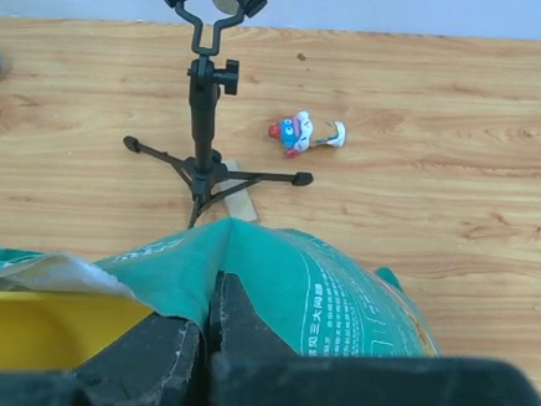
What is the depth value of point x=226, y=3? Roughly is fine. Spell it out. Thirty-seven centimetres.
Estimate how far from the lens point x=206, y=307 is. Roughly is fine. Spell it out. Twelve centimetres.
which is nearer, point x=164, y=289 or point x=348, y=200 Point x=164, y=289.
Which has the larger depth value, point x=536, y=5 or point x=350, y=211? Point x=536, y=5.
